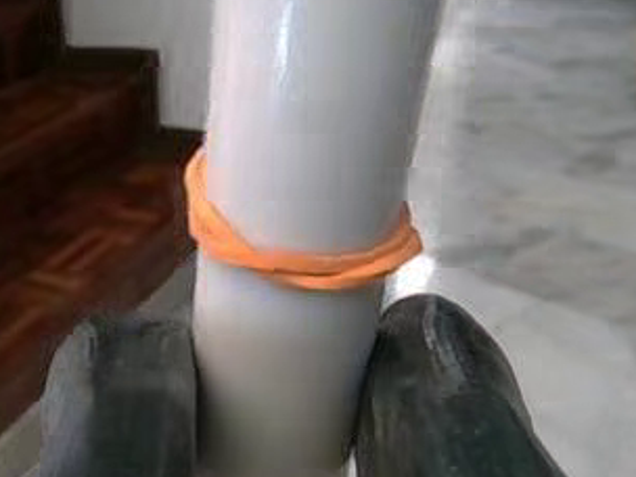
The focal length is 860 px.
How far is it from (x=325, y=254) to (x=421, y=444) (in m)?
0.02

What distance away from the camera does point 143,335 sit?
89mm

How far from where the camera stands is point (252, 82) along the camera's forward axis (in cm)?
7.2

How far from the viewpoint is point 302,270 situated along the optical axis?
7.7cm

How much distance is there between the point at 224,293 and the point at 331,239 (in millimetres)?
12

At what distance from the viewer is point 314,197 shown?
0.247 ft

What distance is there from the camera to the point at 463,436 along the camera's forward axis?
0.234 feet

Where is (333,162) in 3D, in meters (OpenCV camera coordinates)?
(0.001, -0.006, 0.074)

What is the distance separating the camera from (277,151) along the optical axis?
74 millimetres

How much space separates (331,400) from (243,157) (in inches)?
1.11

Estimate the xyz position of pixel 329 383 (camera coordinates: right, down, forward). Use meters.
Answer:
(0.001, 0.015, 0.086)

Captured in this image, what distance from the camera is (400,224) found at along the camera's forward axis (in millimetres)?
85

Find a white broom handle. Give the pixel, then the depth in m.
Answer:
(304, 116), 0.072 m

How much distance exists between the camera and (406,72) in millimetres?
74

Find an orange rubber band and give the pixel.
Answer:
(316, 270)
